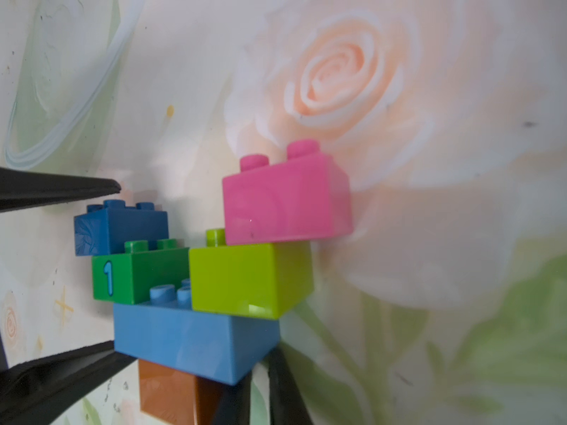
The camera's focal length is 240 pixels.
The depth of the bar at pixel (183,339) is 7.7 cm.
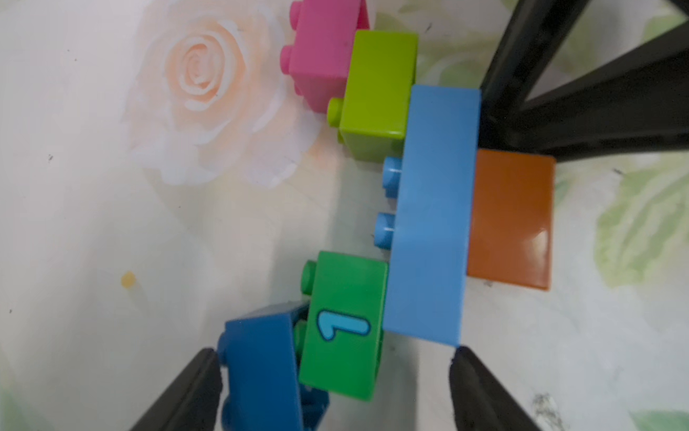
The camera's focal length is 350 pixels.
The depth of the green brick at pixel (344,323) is 9.7 cm.
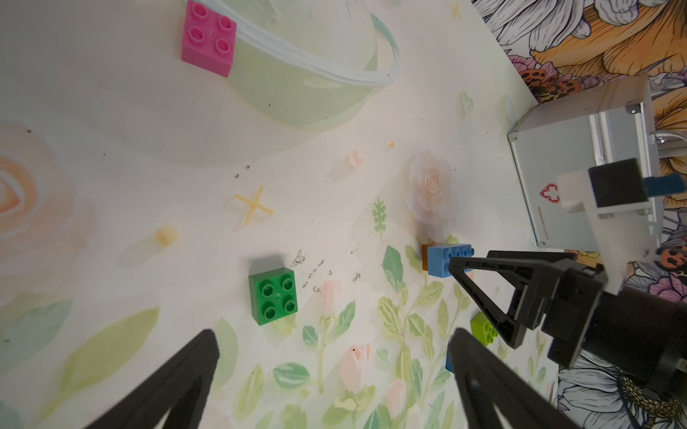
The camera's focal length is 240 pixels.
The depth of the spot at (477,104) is 41.3 cm.
